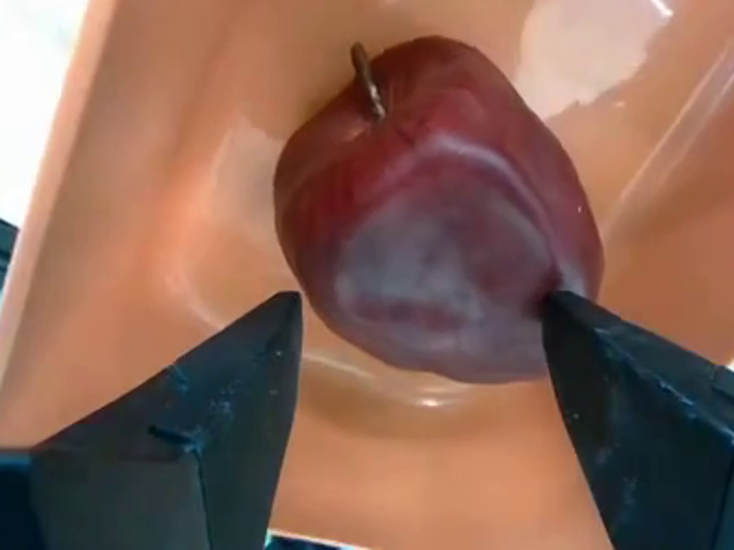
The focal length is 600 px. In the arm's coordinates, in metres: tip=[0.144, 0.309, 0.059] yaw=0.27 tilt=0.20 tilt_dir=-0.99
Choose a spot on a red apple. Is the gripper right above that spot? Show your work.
Red apple: at (436, 210)
Where the gripper would land: (433, 307)
Offset right in the image ~ 0.001 m
Offset up in the image ~ 0.018 m
Image right, in the arm's axes = (cos(yaw), sin(yaw)) = (cos(0.27), sin(0.27)) = (0.964, 0.267)
Image up, in the arm's axes = (-sin(yaw), cos(yaw)) = (-0.267, 0.964)
Move = offset right * image right + offset up * image up = 0.001 * (0.964, 0.267) + 0.018 * (-0.267, 0.964) = (-0.004, 0.018) m
Goal = tip + move = (0.144, 0.309) + (-0.004, 0.018) = (0.140, 0.327) m
Length of the move = sqrt((-0.004)**2 + 0.018**2) = 0.018 m
Lined up (within 0.02 m)? 0.018 < 0.02, so yes
